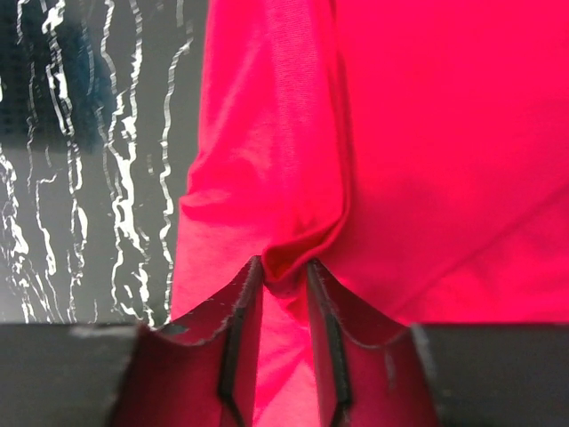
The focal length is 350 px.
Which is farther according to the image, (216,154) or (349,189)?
(216,154)

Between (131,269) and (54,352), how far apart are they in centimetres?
24.4

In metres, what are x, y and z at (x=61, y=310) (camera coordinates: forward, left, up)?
(0.349, 0.229, -0.094)

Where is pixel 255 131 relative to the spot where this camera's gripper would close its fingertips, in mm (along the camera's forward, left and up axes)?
(3, 12, 57)

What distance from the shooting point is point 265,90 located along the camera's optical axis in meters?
0.143

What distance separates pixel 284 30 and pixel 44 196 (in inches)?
10.32

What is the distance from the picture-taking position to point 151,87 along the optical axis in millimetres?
188

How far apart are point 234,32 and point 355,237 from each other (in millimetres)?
98

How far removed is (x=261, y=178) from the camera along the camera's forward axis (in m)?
0.158

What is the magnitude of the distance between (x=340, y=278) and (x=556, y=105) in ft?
0.307

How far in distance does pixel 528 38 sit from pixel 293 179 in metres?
0.087

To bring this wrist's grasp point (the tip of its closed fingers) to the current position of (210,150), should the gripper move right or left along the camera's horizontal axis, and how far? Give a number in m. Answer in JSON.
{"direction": "left", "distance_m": 0.035}

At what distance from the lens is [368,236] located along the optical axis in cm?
13.7

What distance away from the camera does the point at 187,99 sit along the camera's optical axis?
0.178 m

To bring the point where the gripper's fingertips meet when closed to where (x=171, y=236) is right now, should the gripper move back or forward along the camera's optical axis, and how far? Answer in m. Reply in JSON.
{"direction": "forward", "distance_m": 0.071}

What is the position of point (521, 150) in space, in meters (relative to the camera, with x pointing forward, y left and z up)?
(0.107, -0.073, 0.021)

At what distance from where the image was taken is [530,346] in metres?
0.033

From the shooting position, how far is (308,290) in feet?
0.454

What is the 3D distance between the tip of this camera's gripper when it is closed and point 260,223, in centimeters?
2.3

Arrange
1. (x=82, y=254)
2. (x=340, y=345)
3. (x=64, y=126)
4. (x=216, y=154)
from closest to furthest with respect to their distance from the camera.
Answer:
(x=340, y=345) < (x=216, y=154) < (x=64, y=126) < (x=82, y=254)

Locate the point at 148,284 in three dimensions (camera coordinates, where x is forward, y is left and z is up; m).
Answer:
(0.251, 0.101, -0.048)

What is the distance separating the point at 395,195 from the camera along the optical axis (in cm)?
12.9

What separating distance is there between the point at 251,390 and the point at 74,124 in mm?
219

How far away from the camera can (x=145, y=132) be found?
20.1 cm

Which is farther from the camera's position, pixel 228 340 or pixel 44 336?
pixel 228 340

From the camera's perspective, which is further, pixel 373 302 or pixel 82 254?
pixel 82 254

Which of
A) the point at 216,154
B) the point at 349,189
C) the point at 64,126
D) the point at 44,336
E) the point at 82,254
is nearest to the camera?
the point at 44,336
